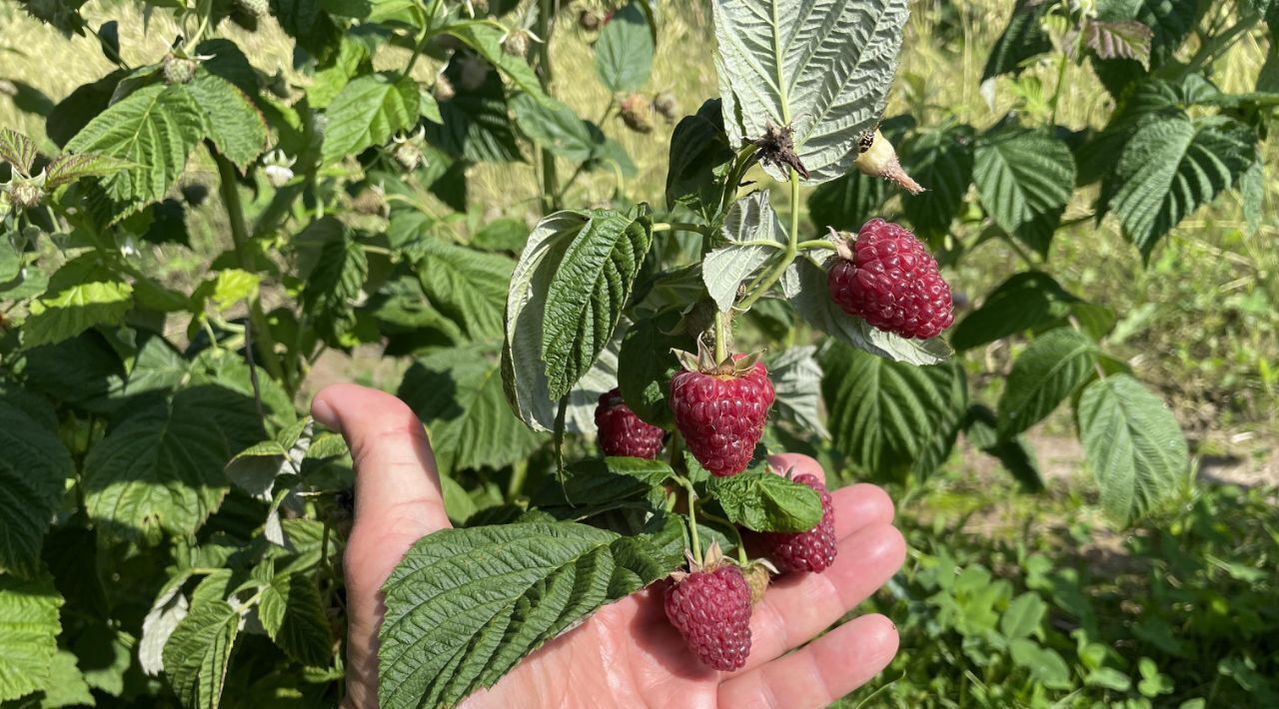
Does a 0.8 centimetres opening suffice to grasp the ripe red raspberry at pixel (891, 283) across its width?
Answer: no
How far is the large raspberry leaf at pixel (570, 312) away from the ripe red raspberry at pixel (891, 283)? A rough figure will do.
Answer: 6 centimetres
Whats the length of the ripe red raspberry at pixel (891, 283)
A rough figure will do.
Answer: 3 centimetres
